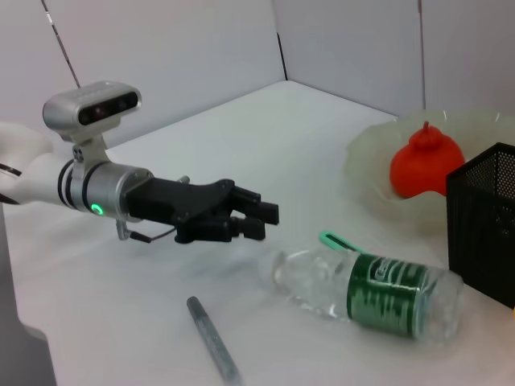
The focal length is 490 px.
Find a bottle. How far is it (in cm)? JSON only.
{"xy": [401, 297], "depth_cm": 38.6}
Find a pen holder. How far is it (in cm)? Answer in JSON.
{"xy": [476, 253], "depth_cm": 41.7}
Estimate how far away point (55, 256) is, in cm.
63.7
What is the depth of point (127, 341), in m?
0.480
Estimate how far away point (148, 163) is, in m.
0.823
